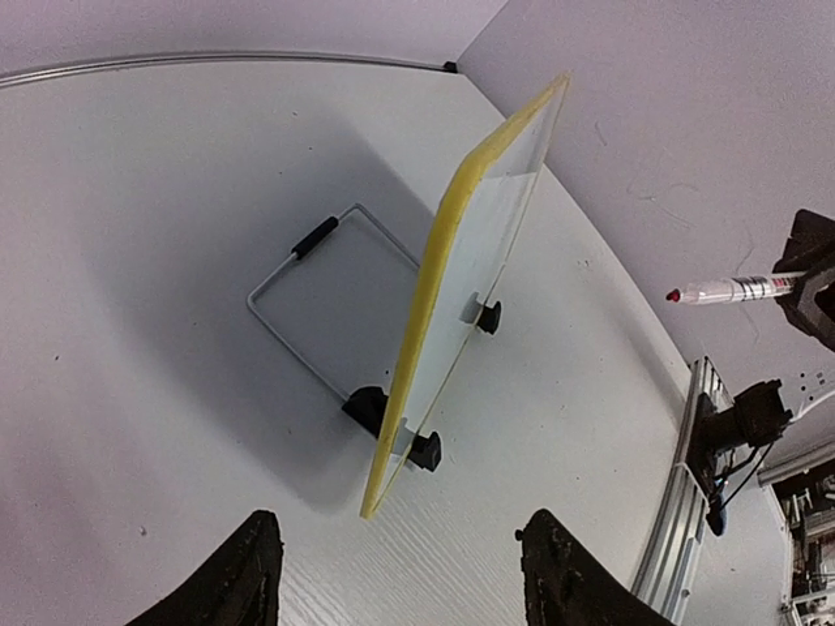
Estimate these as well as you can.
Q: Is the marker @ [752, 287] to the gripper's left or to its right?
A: right
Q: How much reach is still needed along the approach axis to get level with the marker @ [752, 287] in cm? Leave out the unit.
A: 6.8
